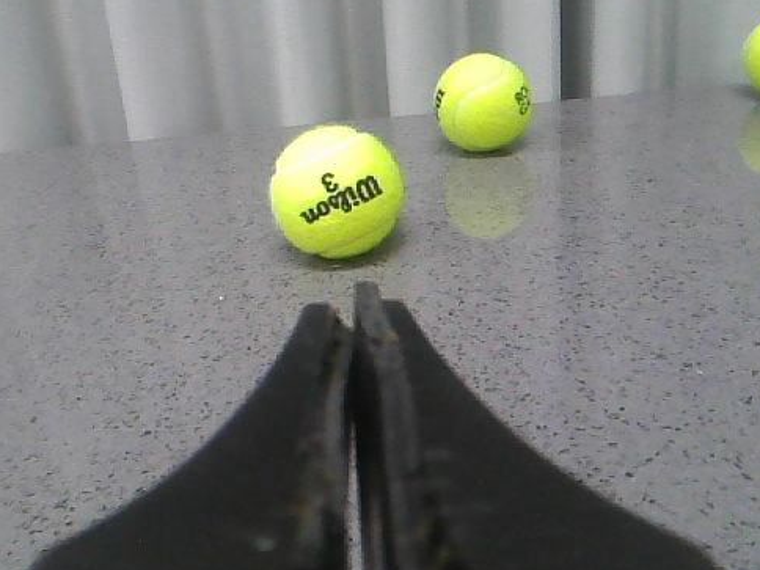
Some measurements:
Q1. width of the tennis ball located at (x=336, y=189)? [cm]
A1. 6.7 cm

